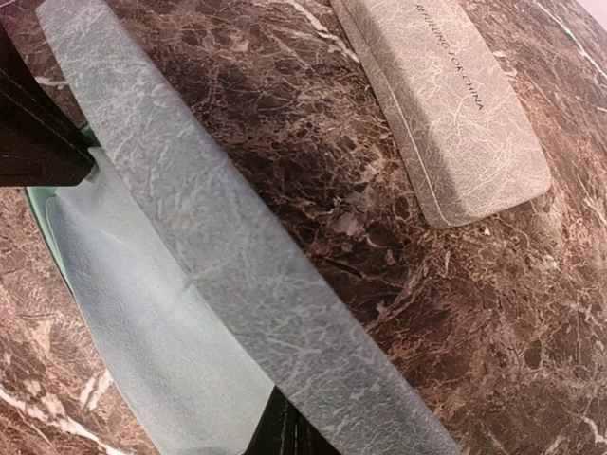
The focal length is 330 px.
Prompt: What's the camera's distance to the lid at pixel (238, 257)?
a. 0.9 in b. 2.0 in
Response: b

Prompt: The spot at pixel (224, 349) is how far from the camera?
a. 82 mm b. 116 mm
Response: b

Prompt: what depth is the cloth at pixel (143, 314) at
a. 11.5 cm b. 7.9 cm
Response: a

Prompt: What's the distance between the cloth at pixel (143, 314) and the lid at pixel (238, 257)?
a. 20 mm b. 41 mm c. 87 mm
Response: c

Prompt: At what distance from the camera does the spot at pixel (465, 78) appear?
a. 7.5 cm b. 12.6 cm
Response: b

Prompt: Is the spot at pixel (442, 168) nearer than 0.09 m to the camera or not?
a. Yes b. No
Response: b

